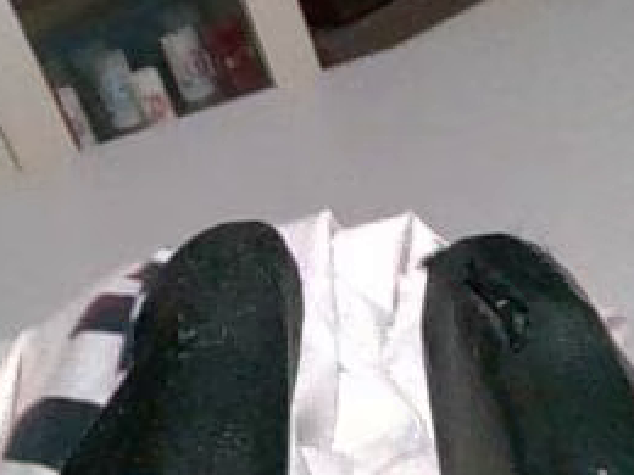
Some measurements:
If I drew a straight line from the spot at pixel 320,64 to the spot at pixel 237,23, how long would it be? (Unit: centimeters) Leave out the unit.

12.4

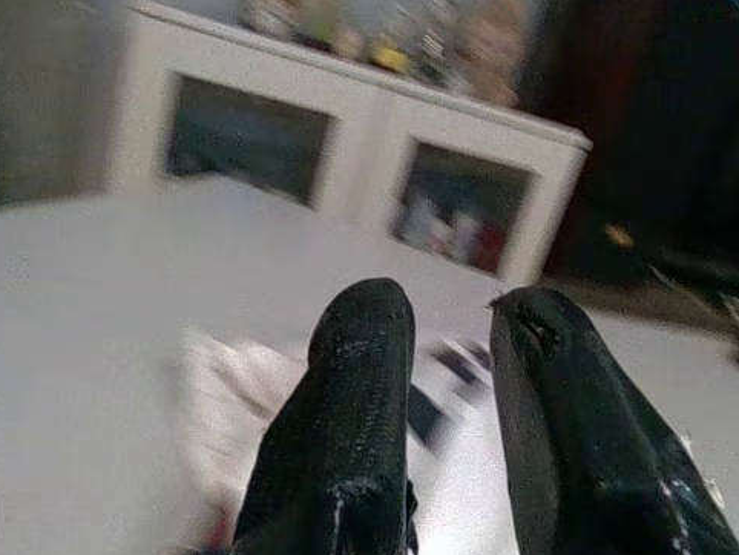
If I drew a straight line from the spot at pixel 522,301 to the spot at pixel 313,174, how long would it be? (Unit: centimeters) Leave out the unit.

93.6

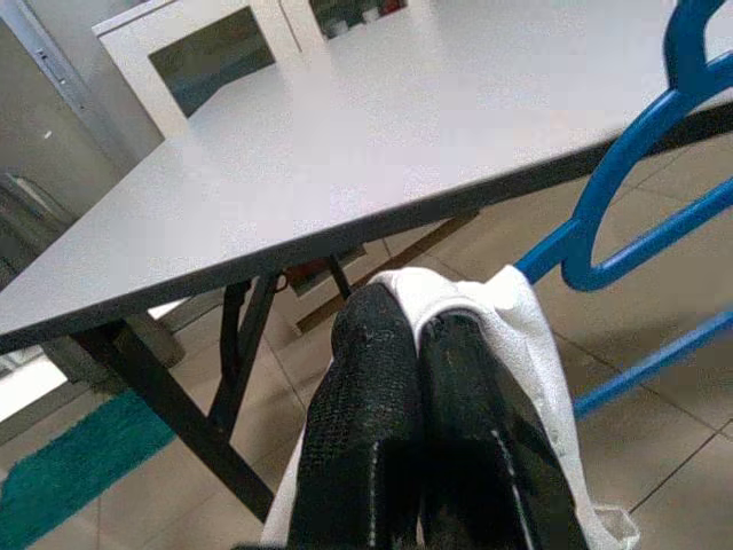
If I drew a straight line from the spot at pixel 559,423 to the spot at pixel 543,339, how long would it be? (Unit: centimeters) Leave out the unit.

1.9

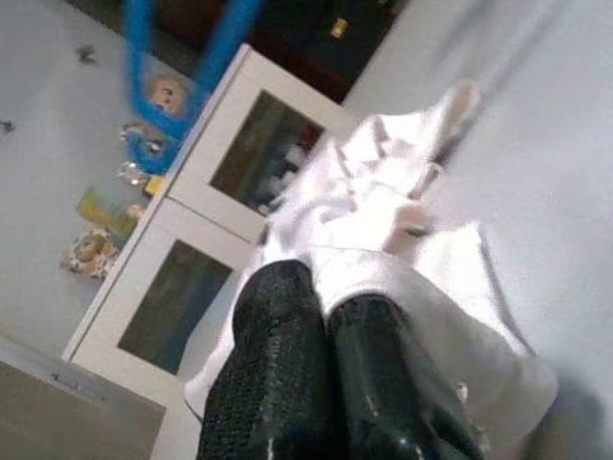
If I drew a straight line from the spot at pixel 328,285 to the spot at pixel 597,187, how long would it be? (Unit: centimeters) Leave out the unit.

10.9

